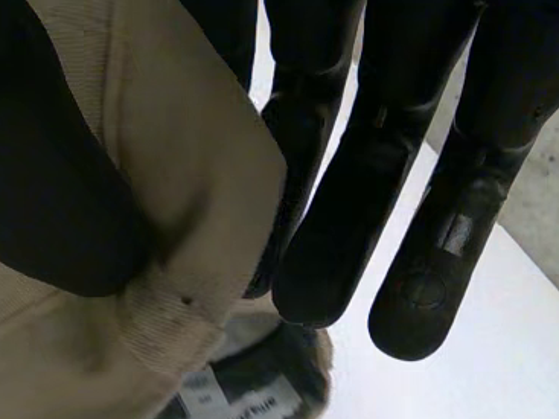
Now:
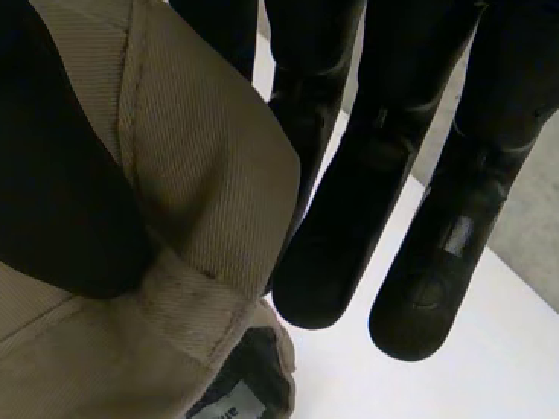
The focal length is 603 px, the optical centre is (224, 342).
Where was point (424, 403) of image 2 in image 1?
[452, 414]
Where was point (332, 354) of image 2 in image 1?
[368, 358]
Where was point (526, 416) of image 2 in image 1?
out of view
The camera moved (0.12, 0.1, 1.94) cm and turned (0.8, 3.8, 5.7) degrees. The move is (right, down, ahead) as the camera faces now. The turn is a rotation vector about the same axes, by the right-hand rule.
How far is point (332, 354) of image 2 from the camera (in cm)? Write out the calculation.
Match in image 1: (368, 358)
Lens distortion: small
Corrected for the turn = (368, 358) rotated by (-0.8, -3.8, -5.7) degrees = (328, 354)
Disparity in x = 328 − 332 = -4 px, too small to triangulate
Depth by eye ≈ 31.6 cm
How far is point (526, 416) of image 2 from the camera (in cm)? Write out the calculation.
Match in image 1: out of view, so can't triangulate
Depth by eye ≈ 40.0 cm
